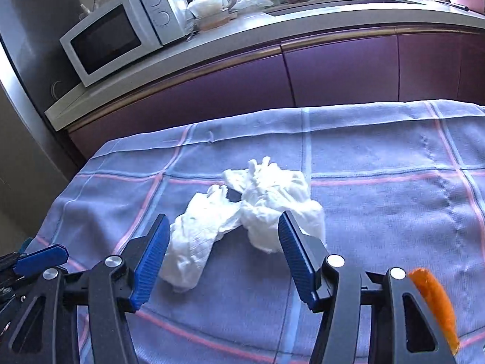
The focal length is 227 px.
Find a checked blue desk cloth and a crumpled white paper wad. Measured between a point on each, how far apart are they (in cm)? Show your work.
Checked blue desk cloth: pixel (387, 165), depth ≈ 16.5 cm
Crumpled white paper wad: pixel (250, 213), depth ≈ 16.0 cm
Offset in the image plane ≈ 13.3 cm
Depth offset = 16.5 − 16.0 = 0.5 cm
Distance = √(offset in the image plane² + depth offset²) = √(13.3² + 0.5²) = 13.3 cm
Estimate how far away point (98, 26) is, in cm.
57.9
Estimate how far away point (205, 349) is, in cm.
11.2
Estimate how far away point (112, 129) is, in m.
0.618
